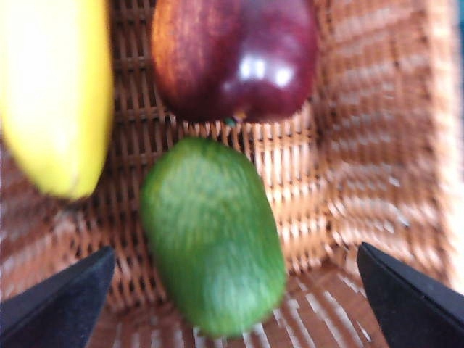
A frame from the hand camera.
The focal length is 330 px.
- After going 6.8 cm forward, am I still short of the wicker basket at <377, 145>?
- no
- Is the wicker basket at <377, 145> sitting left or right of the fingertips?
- I'd say right.
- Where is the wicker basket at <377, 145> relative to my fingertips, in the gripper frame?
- Move the gripper 2.4 in to the right, 1.2 in up and 1.5 in forward.
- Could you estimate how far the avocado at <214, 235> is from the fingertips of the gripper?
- Around 0.5 in, I'd say.
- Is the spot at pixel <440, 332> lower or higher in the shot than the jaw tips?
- The spot at pixel <440, 332> is lower in the shot.
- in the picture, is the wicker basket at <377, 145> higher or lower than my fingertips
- The wicker basket at <377, 145> is higher in the picture.
